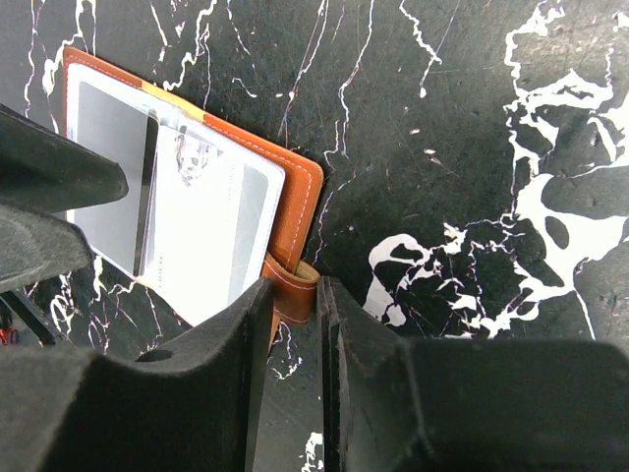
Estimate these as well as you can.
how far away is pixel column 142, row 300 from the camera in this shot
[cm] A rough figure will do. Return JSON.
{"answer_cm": 22}
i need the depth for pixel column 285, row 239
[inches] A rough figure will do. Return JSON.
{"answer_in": 6}
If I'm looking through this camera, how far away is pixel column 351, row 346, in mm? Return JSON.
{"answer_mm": 79}
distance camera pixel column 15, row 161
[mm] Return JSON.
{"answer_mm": 149}
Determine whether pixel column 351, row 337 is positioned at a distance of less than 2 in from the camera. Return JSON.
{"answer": false}
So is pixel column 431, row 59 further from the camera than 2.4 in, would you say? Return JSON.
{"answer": true}
